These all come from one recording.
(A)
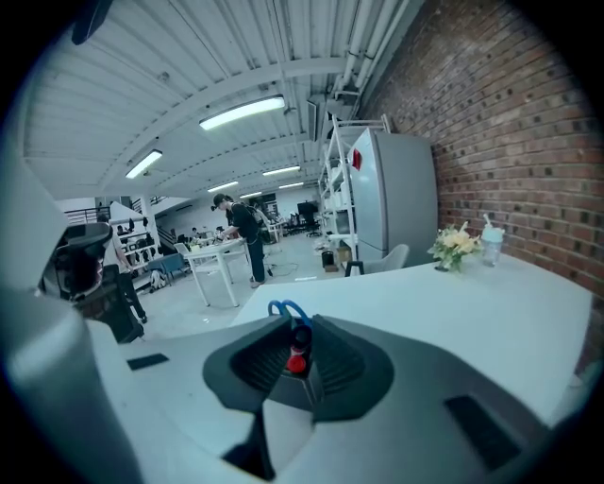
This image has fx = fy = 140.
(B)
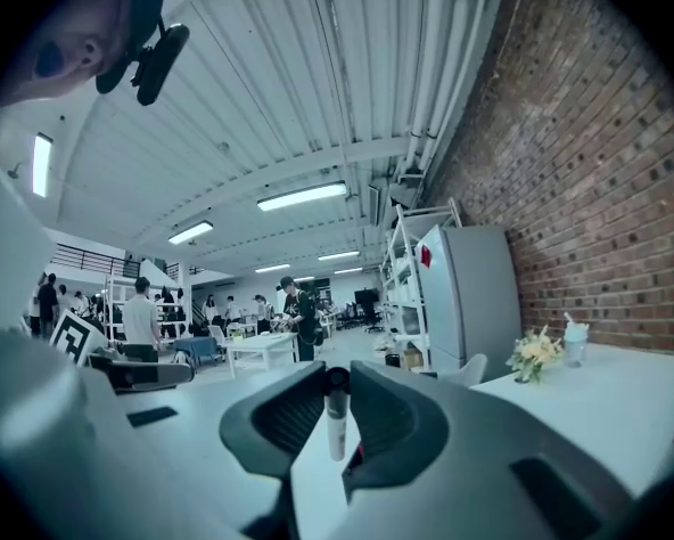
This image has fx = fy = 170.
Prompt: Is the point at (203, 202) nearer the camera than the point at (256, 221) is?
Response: Yes.

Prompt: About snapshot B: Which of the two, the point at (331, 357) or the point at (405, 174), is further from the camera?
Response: The point at (331, 357) is further.

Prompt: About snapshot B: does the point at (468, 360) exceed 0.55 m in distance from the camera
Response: Yes.

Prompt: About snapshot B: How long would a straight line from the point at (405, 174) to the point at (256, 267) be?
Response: They're about 4.26 m apart.

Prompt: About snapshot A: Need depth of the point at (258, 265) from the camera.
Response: About 2.21 m.

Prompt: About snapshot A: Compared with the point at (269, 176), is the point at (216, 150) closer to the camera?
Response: Yes.

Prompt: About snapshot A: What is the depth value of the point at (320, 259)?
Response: Depth: 3.00 m.

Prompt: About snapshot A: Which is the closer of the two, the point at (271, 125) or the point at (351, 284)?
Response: The point at (351, 284) is the nearer one.

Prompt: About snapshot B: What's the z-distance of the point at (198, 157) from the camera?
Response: It's roughly 1.55 m from the lens.

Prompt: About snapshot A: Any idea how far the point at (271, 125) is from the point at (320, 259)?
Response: About 3.02 m.

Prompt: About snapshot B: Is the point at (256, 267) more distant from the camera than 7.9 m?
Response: No.

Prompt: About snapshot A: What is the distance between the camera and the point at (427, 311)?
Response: Somewhere near 0.27 m.

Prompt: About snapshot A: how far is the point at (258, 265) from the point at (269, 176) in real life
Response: My estimate is 3.19 m.

